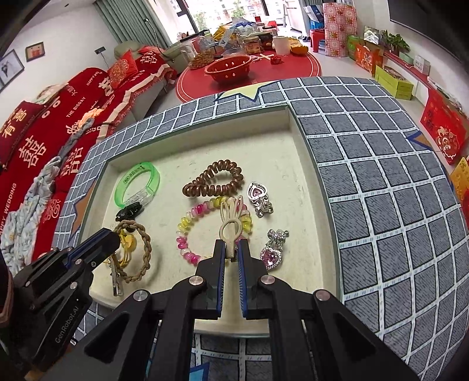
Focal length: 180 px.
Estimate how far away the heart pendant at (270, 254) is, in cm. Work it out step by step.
True size: about 1.7 cm
Edges: (265, 246), (277, 265)
Size in the image = sqrt((277 - 265)^2 + (265 - 246)^2) = 22 px
Depth = focal length * true size / size in the image = 180 * 1.7 / 22 = 13.9 cm
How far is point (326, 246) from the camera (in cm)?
11.8
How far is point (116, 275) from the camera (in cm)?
16.1
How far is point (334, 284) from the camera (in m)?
0.094
